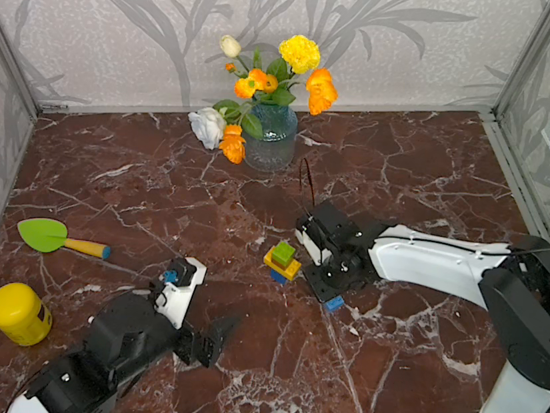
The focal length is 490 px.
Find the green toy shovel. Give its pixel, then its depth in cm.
(43, 235), 100.4 cm
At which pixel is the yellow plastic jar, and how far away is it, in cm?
(16, 309), 79.9 cm
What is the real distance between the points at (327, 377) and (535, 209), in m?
0.628
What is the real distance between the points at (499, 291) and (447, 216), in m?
0.589
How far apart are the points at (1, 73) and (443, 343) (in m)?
1.082
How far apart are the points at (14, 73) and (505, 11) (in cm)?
111.3
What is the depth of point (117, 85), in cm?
121.9
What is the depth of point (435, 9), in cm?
106.0
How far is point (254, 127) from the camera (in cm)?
90.0
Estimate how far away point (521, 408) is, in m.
0.573
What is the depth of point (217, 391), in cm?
82.2
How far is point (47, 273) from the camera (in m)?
0.954
